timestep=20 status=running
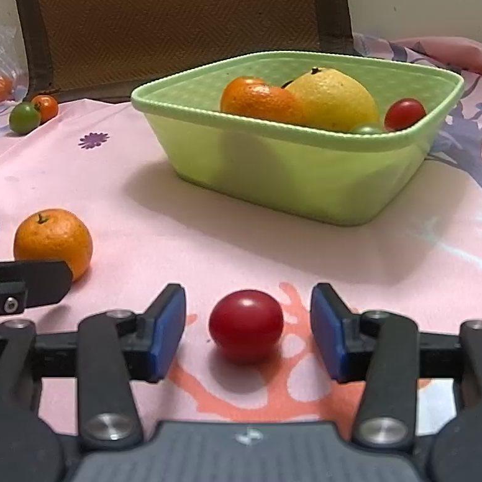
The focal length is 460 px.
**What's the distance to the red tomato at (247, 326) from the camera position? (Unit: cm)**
Approximately 15 centimeters.

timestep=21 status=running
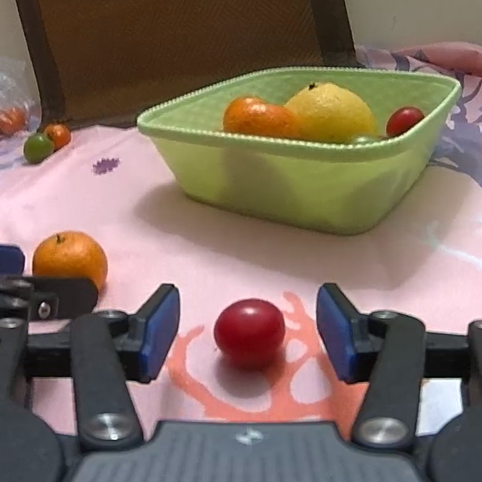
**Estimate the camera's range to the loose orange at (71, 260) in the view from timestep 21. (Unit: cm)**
Maybe 20 centimeters.

